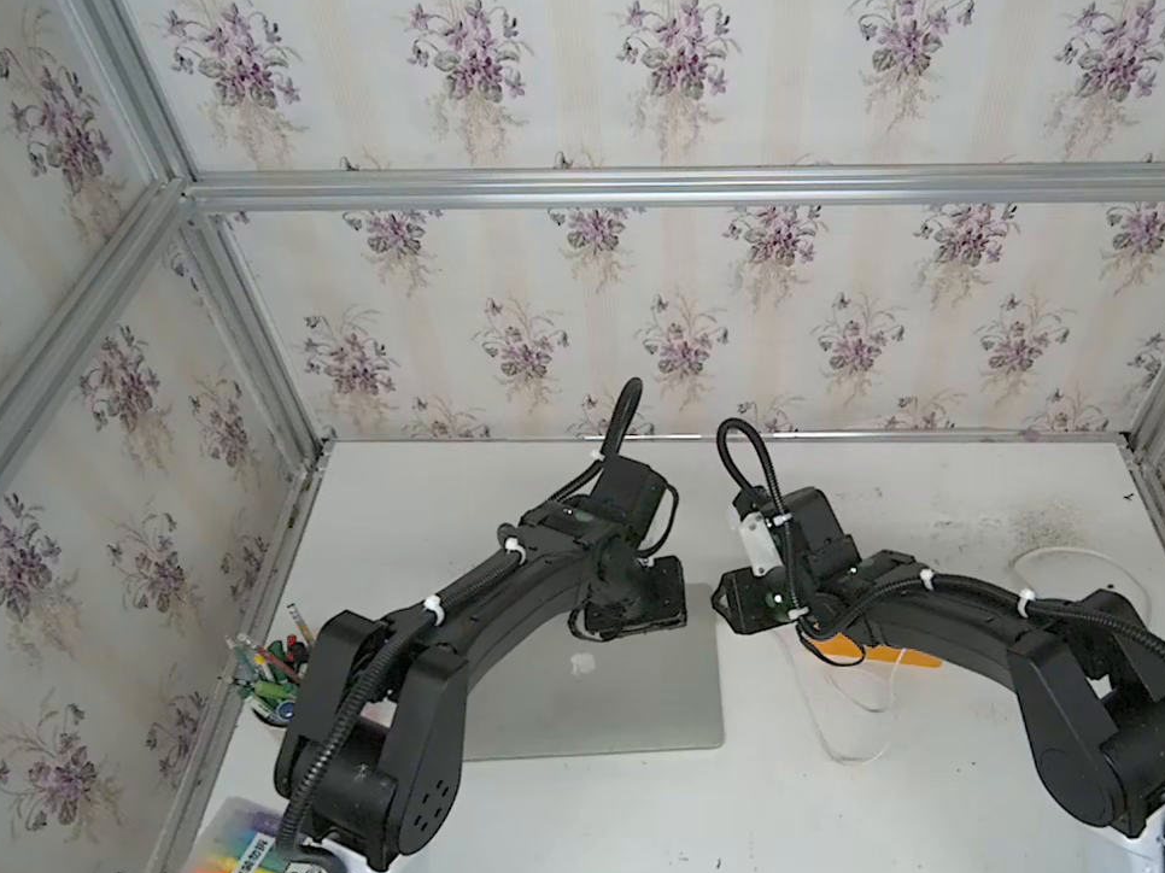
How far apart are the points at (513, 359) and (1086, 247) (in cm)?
72.9
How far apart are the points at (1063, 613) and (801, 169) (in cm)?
62.2
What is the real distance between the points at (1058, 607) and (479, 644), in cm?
38.3
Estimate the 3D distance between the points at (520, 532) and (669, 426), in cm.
57.9
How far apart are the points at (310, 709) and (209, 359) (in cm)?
70.5
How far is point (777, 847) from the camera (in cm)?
86.8
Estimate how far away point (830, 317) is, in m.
1.136
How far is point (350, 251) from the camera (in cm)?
103.2
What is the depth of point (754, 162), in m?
0.982
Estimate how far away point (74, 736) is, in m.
0.808
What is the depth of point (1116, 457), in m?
1.214
